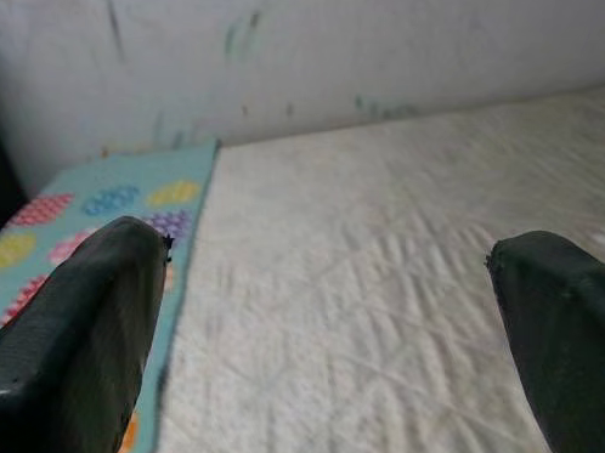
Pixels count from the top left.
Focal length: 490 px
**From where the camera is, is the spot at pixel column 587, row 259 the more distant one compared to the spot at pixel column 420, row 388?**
No.

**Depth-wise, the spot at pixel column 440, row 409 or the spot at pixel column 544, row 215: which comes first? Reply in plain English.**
It looks like the spot at pixel column 440, row 409 is nearer.

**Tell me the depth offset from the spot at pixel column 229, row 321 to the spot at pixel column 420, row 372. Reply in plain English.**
-12.9 centimeters.

